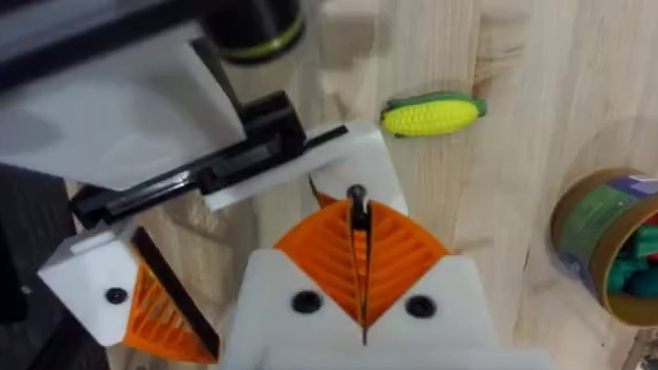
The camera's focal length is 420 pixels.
The longest measurement of the vegetable is around 0.096 m.
Straight-line distance, the vegetable at (430, 114) to the bucket at (605, 244): 0.195 m.
For the vegetable, the width is 0.039 m.
From the viewpoint of this photo, the bucket is 0.372 m away.
